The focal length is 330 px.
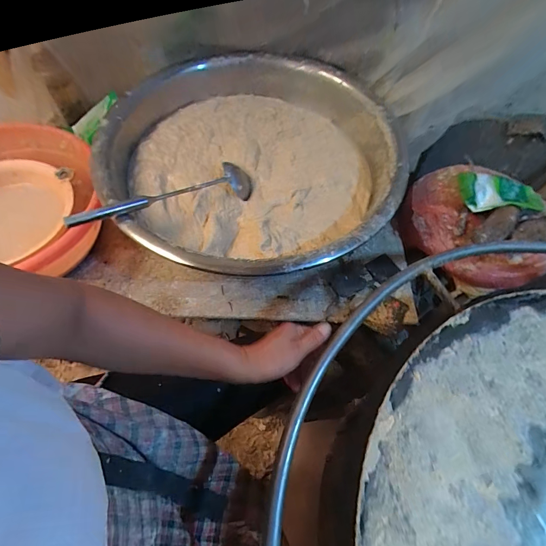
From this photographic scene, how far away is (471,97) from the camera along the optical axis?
0.74 m

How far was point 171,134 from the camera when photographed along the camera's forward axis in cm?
79.4

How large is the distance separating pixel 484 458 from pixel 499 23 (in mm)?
787

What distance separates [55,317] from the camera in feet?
1.04

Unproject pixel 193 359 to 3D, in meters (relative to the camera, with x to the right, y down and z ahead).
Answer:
(-0.091, 0.098, 0.382)

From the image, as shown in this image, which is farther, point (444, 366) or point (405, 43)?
point (405, 43)

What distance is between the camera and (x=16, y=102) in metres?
0.88

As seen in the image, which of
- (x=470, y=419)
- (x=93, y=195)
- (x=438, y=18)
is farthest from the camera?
(x=93, y=195)

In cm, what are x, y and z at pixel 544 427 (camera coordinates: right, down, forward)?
(31.1, 17.8, 38.4)

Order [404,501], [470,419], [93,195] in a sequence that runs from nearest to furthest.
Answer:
[404,501] → [470,419] → [93,195]

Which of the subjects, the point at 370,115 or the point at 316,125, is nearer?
the point at 370,115

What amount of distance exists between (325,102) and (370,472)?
808 mm

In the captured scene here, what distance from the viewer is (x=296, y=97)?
78.8 cm

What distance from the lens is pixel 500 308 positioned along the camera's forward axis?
0.46 m

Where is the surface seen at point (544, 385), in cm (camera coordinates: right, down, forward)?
(33.1, 13.8, 40.9)

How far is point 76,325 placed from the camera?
0.33 metres

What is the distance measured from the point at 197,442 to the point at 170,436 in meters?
0.04

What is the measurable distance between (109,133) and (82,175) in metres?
0.12

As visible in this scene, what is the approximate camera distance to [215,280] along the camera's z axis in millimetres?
711

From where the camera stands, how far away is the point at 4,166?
759 mm

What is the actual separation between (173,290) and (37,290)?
386 mm

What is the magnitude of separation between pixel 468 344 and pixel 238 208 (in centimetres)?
46.9

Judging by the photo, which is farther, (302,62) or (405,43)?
(302,62)
